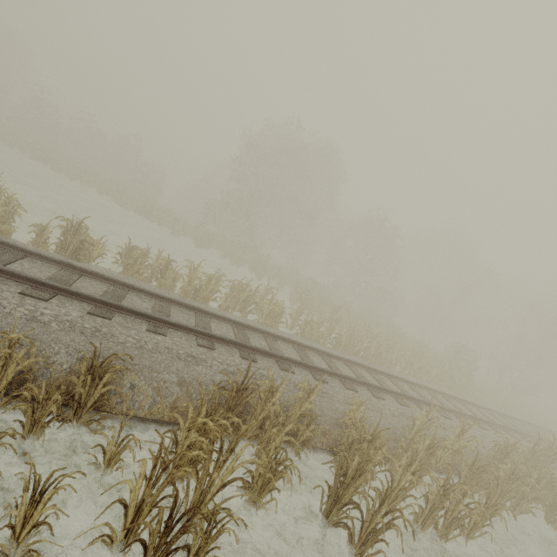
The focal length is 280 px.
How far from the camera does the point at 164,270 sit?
12.0 metres

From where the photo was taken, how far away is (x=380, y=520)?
420cm

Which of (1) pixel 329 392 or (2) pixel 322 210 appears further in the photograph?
(2) pixel 322 210

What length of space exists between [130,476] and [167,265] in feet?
28.9

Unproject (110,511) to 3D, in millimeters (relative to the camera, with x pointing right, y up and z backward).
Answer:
(-2306, -3205, -3834)

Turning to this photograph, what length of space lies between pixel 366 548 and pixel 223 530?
8.04 ft

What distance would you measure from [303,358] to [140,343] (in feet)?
17.1

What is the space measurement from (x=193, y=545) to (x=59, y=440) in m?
2.72

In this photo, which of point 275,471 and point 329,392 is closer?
point 275,471

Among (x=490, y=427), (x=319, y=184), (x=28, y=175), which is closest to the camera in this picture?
(x=490, y=427)

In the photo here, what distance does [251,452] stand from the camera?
570 centimetres

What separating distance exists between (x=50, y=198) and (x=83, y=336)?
18.2 meters

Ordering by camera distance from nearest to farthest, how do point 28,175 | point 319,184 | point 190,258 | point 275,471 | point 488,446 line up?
point 275,471
point 488,446
point 190,258
point 28,175
point 319,184

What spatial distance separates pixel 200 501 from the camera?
376 centimetres

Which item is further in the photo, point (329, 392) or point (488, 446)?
point (488, 446)

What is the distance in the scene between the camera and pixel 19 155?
27.9 meters

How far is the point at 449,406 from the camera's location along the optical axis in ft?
39.6

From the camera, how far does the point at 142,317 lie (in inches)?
266

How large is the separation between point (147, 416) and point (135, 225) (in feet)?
68.3

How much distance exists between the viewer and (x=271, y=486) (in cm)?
446

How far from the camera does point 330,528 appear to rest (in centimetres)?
479
